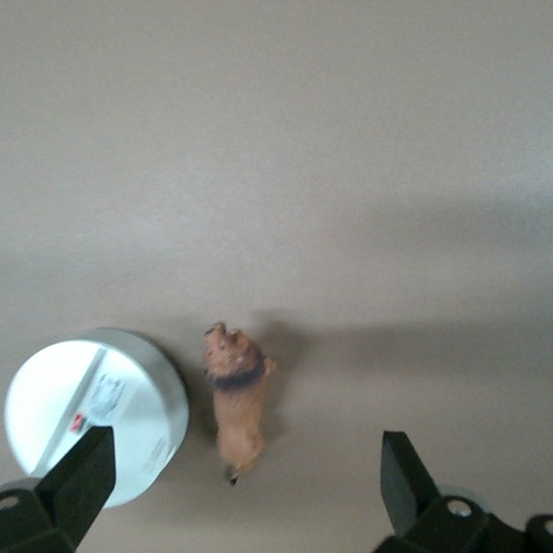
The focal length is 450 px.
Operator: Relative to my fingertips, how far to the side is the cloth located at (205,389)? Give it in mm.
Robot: not in frame
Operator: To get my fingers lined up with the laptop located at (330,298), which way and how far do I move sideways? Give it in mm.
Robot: not in this picture
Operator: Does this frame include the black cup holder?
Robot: no
